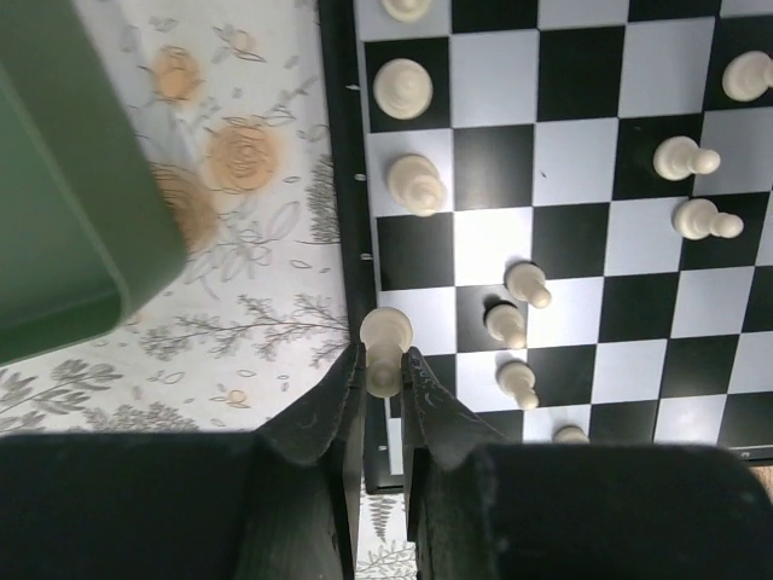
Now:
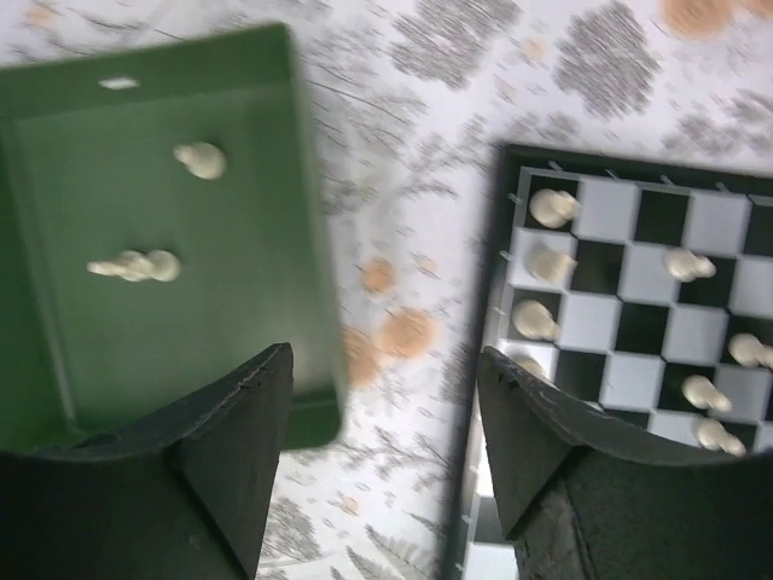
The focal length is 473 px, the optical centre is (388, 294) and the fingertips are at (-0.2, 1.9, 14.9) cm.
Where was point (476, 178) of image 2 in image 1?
out of view
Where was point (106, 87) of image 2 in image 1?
out of view
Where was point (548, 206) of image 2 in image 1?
out of view
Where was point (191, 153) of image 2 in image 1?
out of view
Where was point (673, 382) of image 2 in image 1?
[638, 154]
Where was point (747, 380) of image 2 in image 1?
[749, 125]
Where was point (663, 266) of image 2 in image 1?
out of view
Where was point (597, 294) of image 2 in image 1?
[503, 31]
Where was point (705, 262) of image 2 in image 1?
out of view
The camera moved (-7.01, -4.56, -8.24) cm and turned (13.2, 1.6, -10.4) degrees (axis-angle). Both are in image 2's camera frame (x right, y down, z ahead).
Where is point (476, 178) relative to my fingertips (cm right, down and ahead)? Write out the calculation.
Same point in image 1: out of view, so can't triangulate
Depth by eye ≈ 27.5 cm
Right of the camera = (x − centre x) × depth / focal length = (476 − 388) × 27.5 / 473 = 5.1 cm
Down from the camera = (y − centre y) × depth / focal length = (178 − 294) × 27.5 / 473 = -6.7 cm
From the fingertips = (right, down, depth) − fingertips = (5.1, -6.7, 27.5) − (-0.2, 1.9, 14.9) = (5.3, -8.6, 12.6) cm
Would closing now pinch that exact spot? no
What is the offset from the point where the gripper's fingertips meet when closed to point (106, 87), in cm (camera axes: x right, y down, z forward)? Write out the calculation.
Same point in image 1: out of view, so can't triangulate
Depth by eye ≈ 23.9 cm
Right of the camera ≈ -14.4 cm
Down from the camera ≈ -10.6 cm
From the fingertips = (right, down, depth) − fingertips = (-14.4, -10.6, 23.9) − (-0.2, 1.9, 14.9) = (-14.2, -12.5, 9.0) cm
Would closing now pinch that exact spot? no
